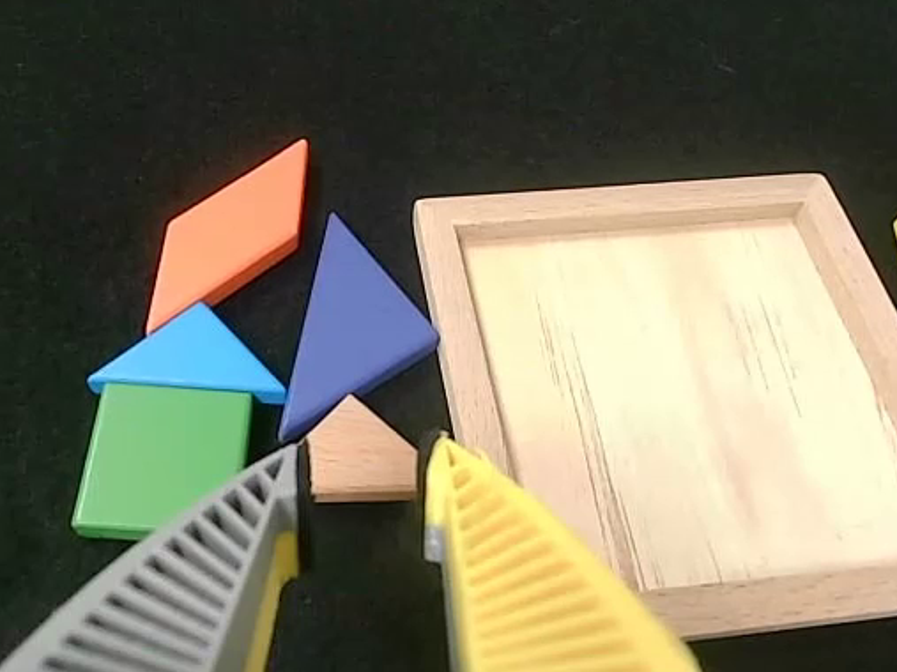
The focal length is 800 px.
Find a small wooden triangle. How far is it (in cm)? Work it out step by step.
Position in the image: (356, 450)
Endpoints: (361, 404), (361, 501)
Apparent size = 501 - 404 = 97 px
Real size ≈ 2.3 cm
Distance = focal length * real size / apparent size = 800 * 2.3 / 97 = 19.0 cm
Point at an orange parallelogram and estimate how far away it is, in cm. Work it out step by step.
Position in the image: (229, 229)
Endpoints: (203, 198), (253, 278)
Apparent size = sqrt((253 - 203)^2 + (278 - 198)^2) = 94 px
Real size ≈ 2.6 cm
Distance = focal length * real size / apparent size = 800 * 2.6 / 94 = 22.1 cm
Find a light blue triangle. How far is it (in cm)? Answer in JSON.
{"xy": [190, 361], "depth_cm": 18.9}
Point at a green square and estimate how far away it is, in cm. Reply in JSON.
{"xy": [165, 457], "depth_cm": 17.8}
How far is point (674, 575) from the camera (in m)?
0.177
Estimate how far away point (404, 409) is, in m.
0.195
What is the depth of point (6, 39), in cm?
24.2
